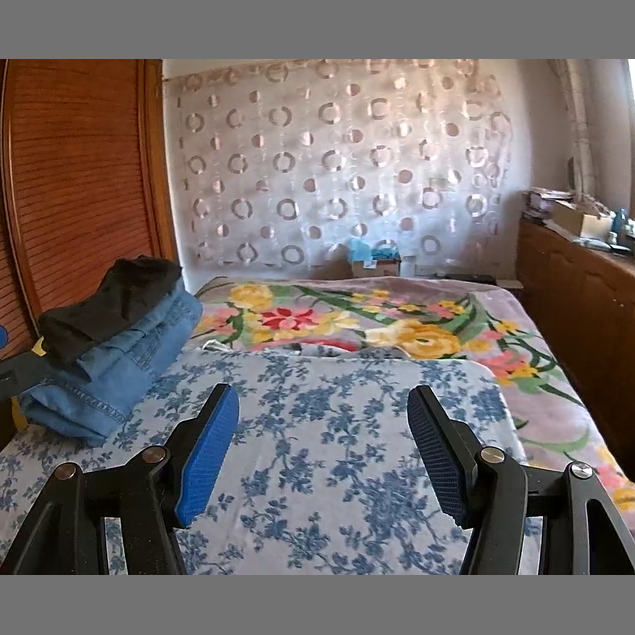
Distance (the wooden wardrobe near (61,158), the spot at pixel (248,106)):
4.7 feet.
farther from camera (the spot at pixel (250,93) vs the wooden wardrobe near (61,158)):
The spot at pixel (250,93).
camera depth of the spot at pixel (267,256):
7.2 feet.
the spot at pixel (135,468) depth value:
0.2 feet.
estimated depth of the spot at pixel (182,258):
7.6 feet.
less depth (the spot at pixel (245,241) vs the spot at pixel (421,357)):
The spot at pixel (421,357).
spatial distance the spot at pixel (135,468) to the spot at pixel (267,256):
7.2 feet.
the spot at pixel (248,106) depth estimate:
5.8 feet.
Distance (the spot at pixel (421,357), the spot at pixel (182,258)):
6.5 feet.
